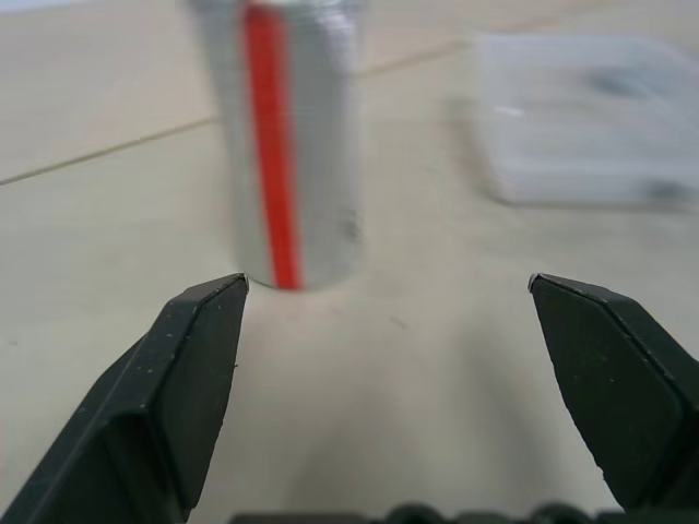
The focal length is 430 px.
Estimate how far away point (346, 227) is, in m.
0.149
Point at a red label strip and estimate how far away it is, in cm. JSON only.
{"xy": [265, 35], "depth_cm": 10.5}
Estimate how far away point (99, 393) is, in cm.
6.1
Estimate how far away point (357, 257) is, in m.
0.165
